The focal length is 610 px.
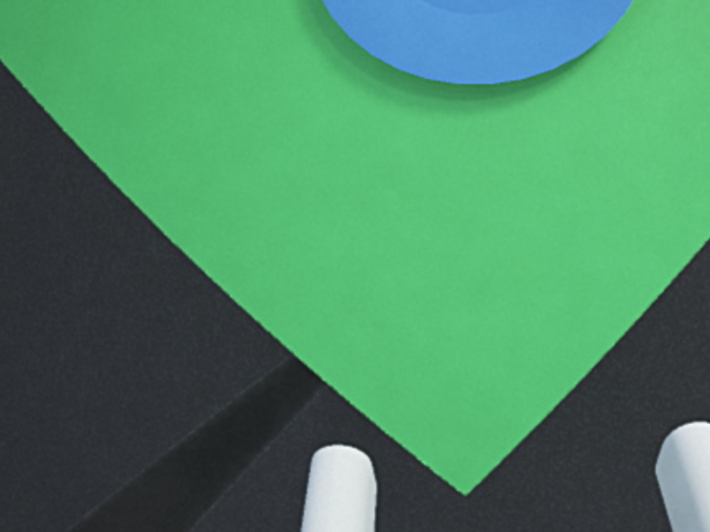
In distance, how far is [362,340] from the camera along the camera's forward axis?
419 mm

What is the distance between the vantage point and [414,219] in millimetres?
399

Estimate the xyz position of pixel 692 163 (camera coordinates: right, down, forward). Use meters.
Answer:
(0.214, -0.068, 0.345)

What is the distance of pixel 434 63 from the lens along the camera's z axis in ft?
1.212

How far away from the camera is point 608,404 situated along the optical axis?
45.89 inches

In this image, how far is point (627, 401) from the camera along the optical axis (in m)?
1.155

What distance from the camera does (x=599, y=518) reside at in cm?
120.2

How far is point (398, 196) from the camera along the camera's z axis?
400mm

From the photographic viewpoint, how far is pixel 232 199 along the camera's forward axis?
431mm

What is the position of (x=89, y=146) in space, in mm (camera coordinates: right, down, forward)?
(-217, -95, 460)

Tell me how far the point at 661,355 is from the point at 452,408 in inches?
35.77

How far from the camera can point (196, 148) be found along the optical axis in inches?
17.09

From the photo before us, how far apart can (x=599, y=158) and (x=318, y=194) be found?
187 millimetres

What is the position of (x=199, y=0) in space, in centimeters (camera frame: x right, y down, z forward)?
(-12.1, -19.6, 42.0)
